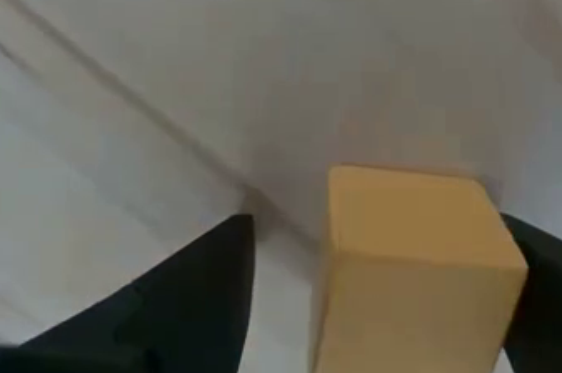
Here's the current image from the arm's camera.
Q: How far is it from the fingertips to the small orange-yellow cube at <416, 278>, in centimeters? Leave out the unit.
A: 2.8
